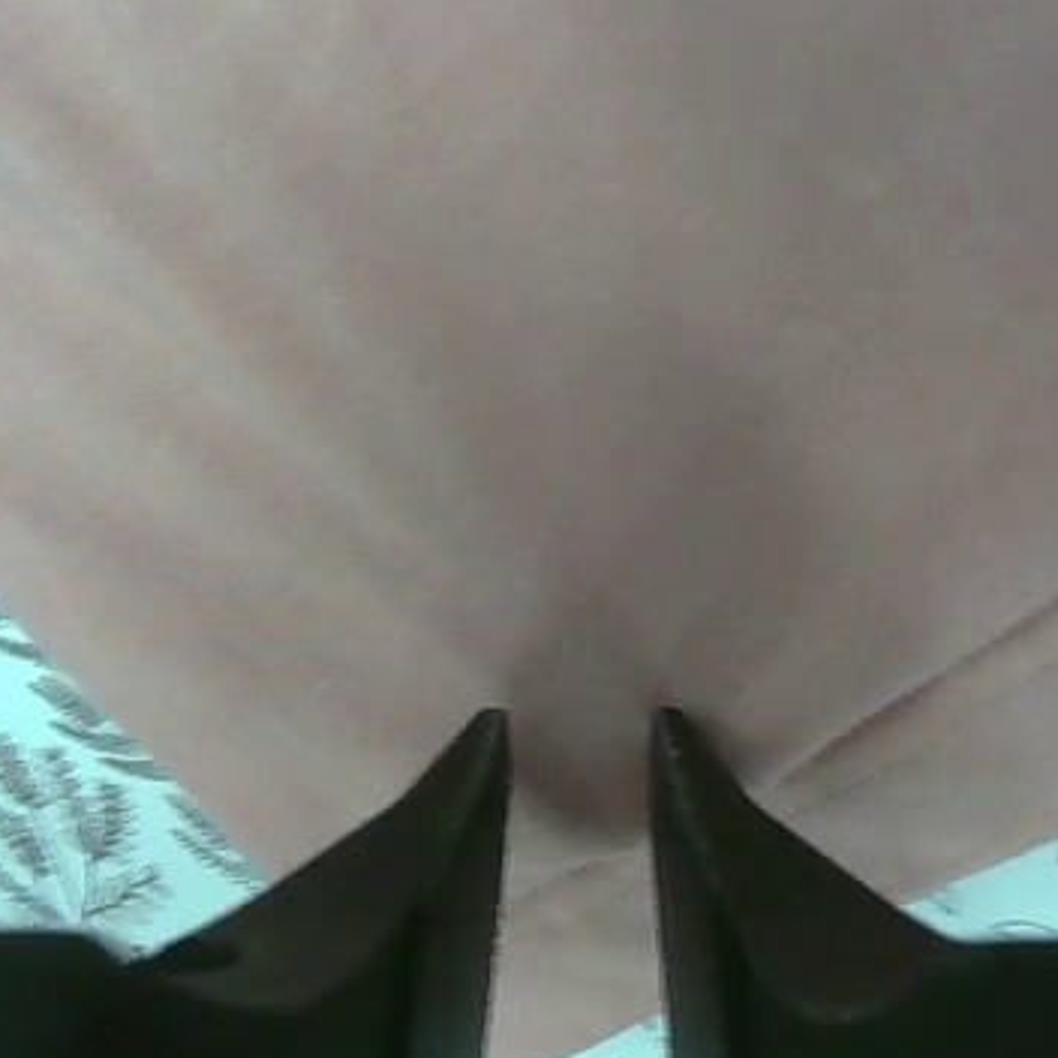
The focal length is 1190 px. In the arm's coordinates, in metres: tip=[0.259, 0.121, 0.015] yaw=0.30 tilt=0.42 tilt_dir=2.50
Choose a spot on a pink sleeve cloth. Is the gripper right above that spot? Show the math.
Pink sleeve cloth: pixel (924, 314)
Going straight down, the gripper lands at: (587, 707)
Error right in the picture ≈ 0.035 m
Error up in the picture ≈ 0.055 m
Picture right, in the arm's axes = (cos(yaw), sin(yaw)) = (cos(0.30), sin(0.30)) = (0.955, 0.296)
Picture up, in the arm's axes = (-sin(yaw), cos(yaw)) = (-0.296, 0.955)
Move = error right × picture right + error up × picture up = 0.035 × (0.955, 0.296) + 0.055 × (-0.296, 0.955) = (0.017, 0.063) m
Goal = tip + move = (0.259, 0.121) + (0.017, 0.063) = (0.276, 0.184) m
Length of the move = √(0.017² + 0.063²) = 0.065 m
Lined up (within 0.02 m)? 0.065 ≥ 0.02, so no
